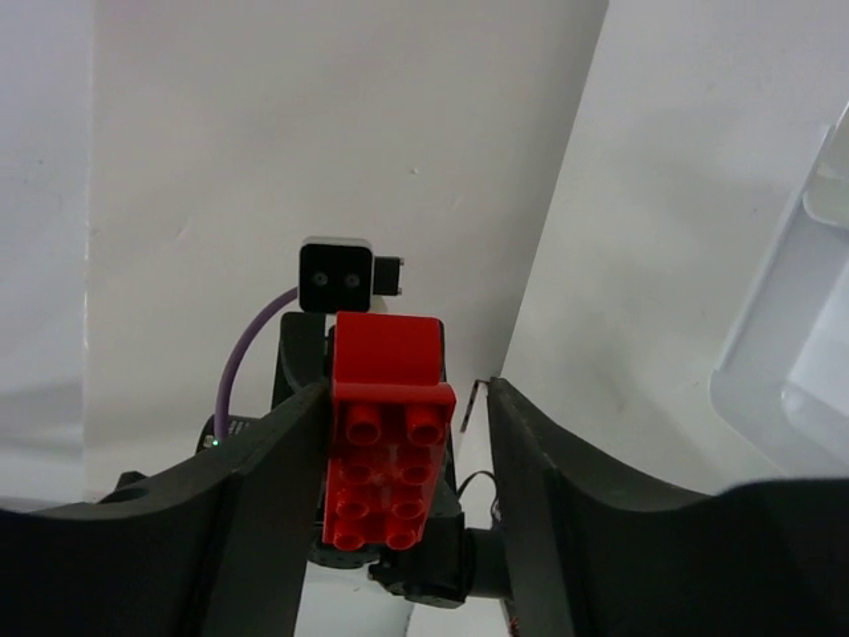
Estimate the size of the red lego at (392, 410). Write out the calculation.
True size ≈ 6.8 cm
Endpoints: (385, 543), (398, 316)
Size in the image = √((398 - 385)² + (543 - 316)²) = 227 px
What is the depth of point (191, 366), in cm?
70.9
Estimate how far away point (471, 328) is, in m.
0.744
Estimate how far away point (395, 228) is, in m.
0.678
